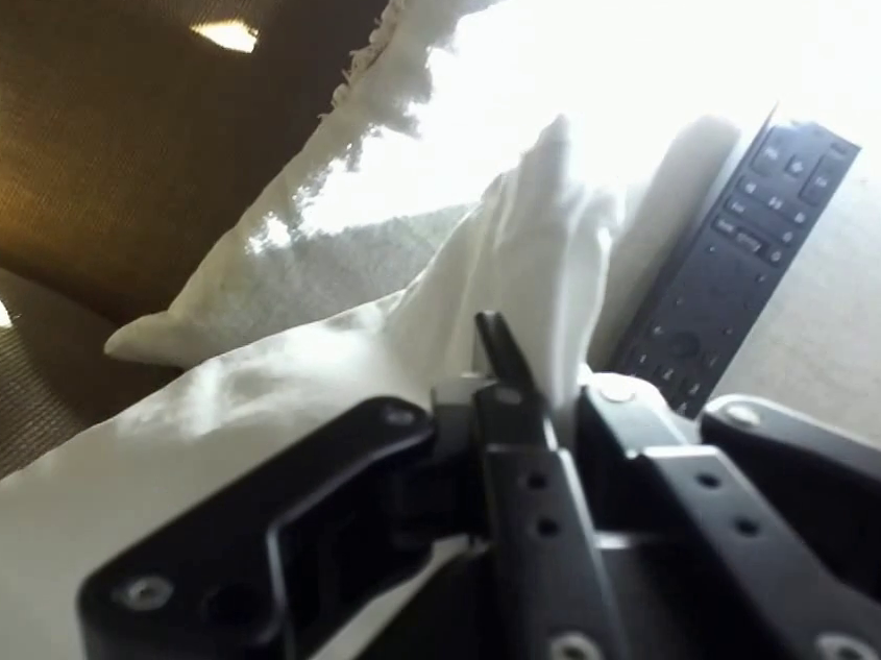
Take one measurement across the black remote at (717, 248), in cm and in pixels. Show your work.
Actual size ≈ 4.4 cm
Edge pixels: (687, 230), (775, 284)
Size in pixels = √((775 − 687)² + (284 − 230)²) = 103 px
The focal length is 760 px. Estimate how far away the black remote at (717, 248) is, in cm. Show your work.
Distance from the camera = focal length × actual size / size in pixels = 760 × 4.4 / 103 = 32.5 cm
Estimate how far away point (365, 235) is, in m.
0.358
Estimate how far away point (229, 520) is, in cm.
9.6
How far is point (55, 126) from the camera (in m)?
0.635
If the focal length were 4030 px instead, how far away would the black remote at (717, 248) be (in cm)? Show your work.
Distance from the camera = focal length × actual size / size in pixels = 4030 × 4.4 / 103 = 172.2 cm
